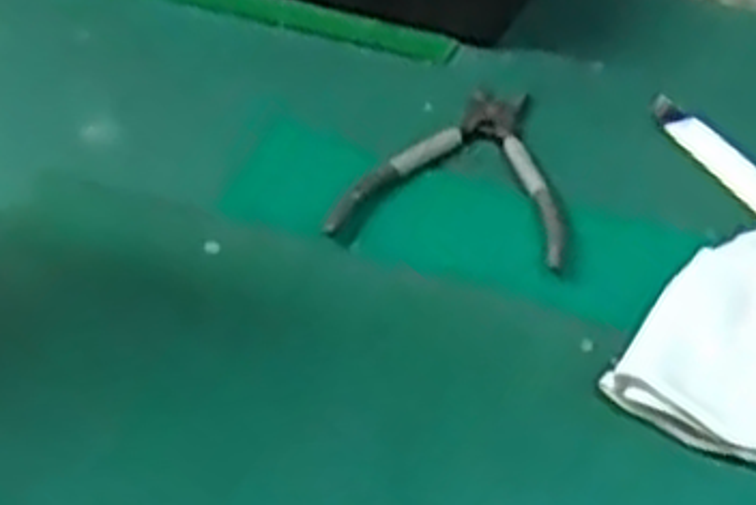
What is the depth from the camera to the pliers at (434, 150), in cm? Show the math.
Edges: (323, 224), (568, 225)
Actual span across the line of sight ~ 11.8 cm
Span in pixels = sqrt((568 - 323)**2 + (225 - 224)**2) = 245 px
Focal length ~ 1490 px
Depth = focal length * actual span / span in pixels = 1490 * 11.8 / 245 = 71.8 cm
